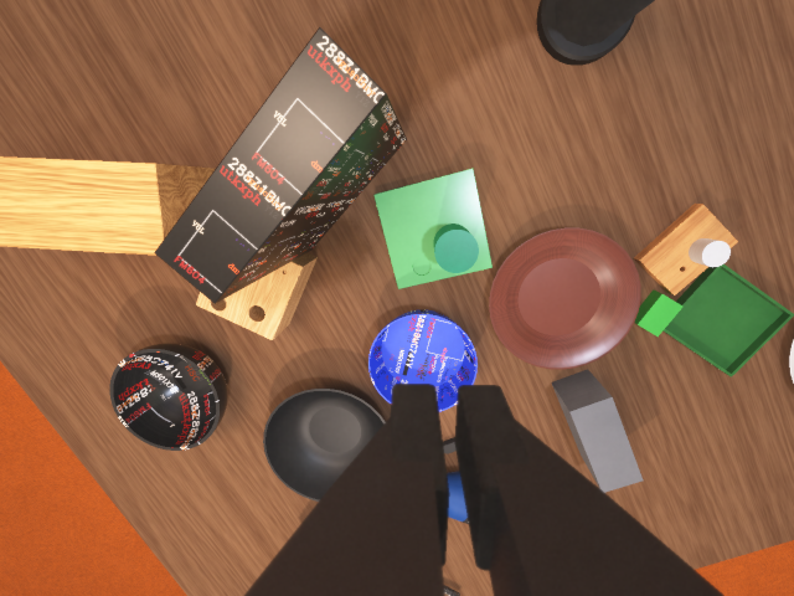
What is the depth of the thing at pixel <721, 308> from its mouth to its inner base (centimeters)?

About 1.0 cm

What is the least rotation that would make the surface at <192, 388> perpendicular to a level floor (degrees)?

About 90°

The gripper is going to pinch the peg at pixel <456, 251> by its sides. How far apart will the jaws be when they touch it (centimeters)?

About 4.4 cm

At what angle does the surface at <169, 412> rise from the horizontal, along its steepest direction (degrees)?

About 49°

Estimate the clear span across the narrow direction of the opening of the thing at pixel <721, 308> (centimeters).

About 8.8 cm

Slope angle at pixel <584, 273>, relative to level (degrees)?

About 1°

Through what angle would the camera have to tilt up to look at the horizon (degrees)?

About 74°

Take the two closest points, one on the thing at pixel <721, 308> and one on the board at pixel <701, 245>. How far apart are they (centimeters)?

About 0.6 cm

